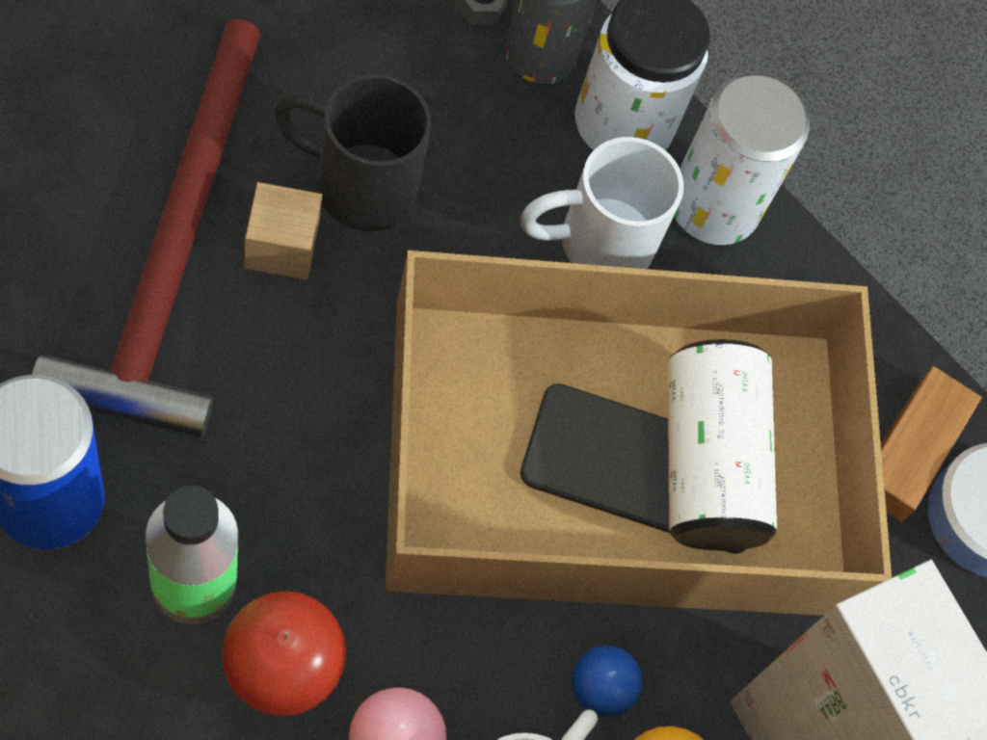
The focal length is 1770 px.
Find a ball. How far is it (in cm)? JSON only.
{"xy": [606, 681], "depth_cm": 105.0}
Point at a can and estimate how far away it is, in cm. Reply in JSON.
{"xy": [721, 446], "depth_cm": 108.4}
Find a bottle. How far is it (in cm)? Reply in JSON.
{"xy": [192, 555], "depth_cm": 97.7}
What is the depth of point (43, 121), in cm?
119.8
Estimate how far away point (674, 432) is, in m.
1.110
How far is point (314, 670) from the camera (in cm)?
101.0
